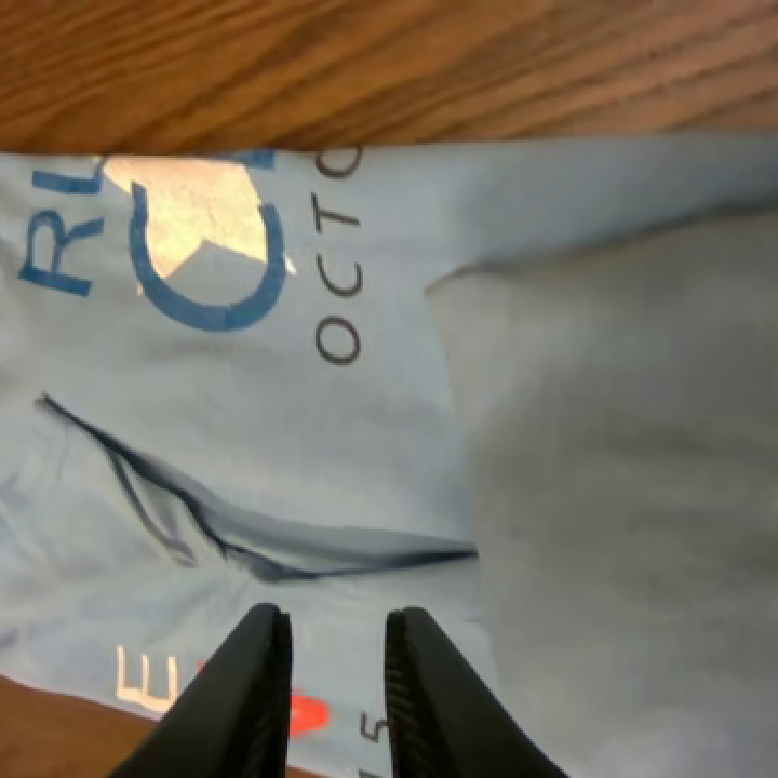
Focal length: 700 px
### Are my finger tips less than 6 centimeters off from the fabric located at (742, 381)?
No

